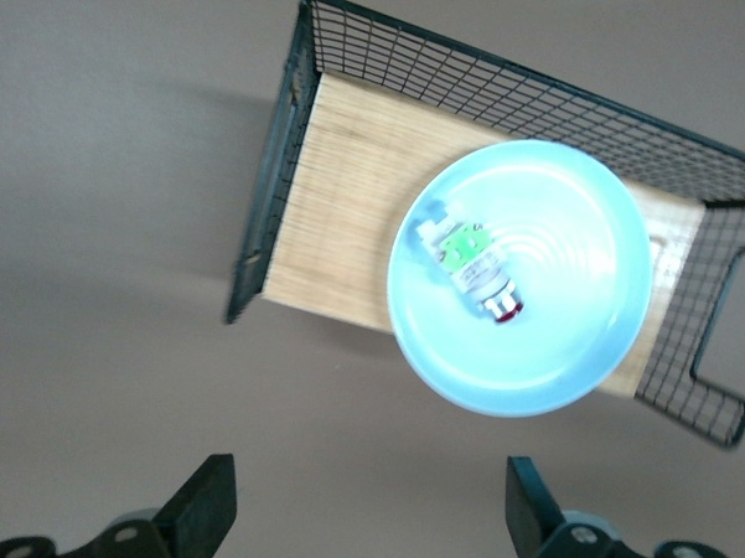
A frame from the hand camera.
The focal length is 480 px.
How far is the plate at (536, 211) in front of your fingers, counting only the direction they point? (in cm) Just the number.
17.6
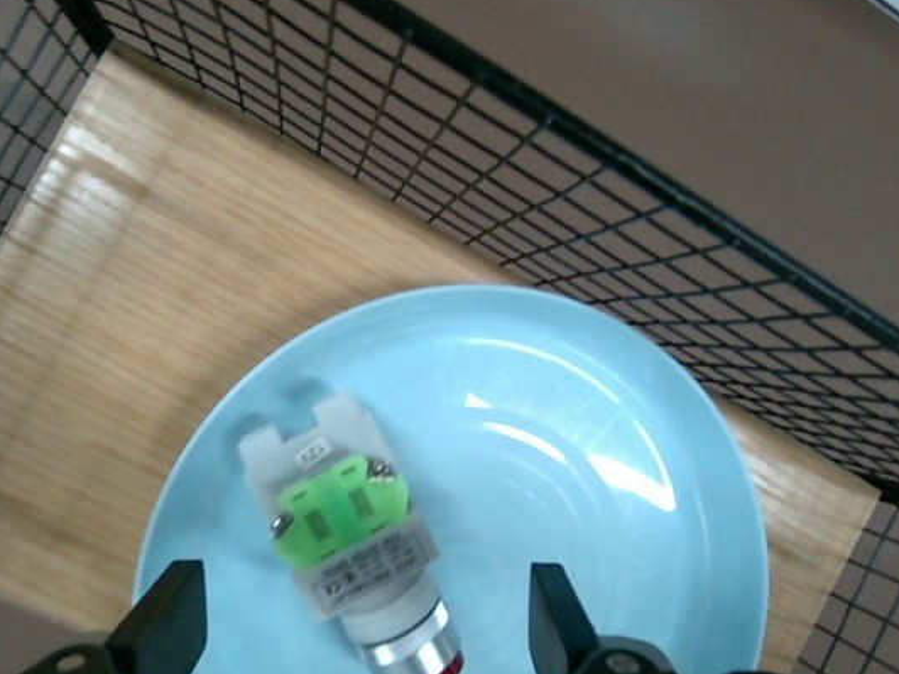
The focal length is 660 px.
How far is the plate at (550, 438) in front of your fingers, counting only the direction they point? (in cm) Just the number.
4.1
